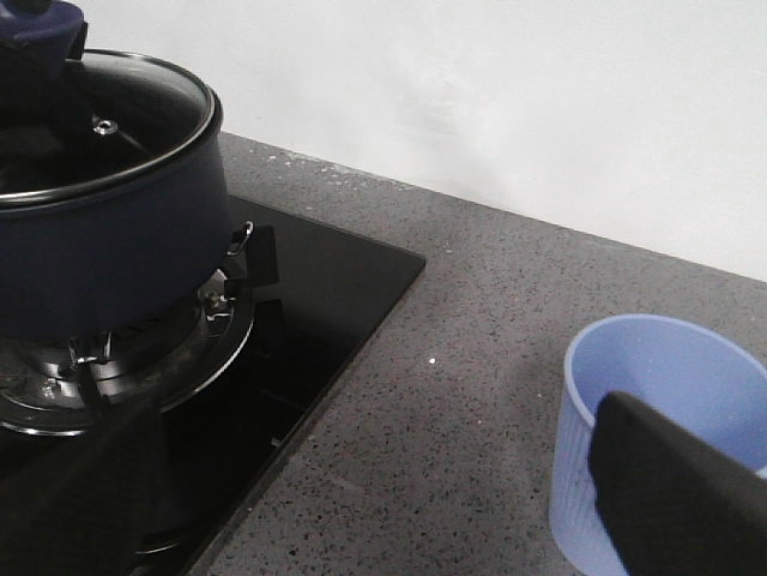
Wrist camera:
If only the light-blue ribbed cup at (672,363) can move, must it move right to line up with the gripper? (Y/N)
N
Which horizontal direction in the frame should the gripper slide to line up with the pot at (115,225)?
Left
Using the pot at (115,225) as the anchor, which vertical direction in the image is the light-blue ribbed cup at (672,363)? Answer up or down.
Down
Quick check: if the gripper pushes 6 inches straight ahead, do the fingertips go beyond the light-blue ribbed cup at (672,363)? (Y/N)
Y
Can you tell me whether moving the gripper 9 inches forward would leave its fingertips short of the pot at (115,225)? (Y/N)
N
